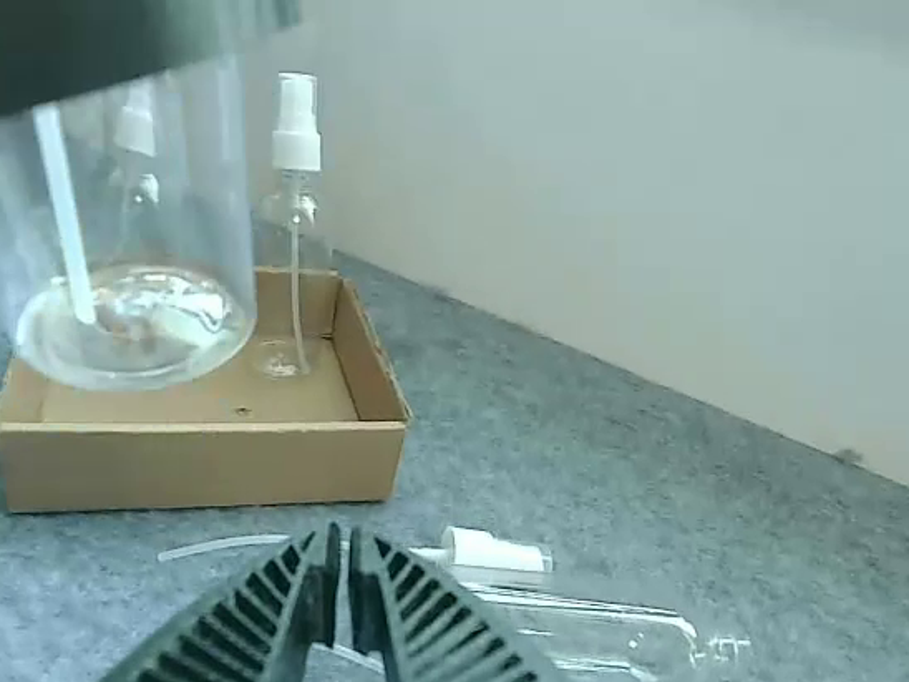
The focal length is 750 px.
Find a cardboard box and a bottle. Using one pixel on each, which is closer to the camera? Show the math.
Cardboard box: pixel (233, 438), depth: about 28.3 cm
Bottle: pixel (291, 241), depth: about 35.2 cm
Comparison: 28.3 < 35.2
Closer to the camera: cardboard box
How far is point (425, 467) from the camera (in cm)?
35.1
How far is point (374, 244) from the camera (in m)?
0.54
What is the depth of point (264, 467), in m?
0.29
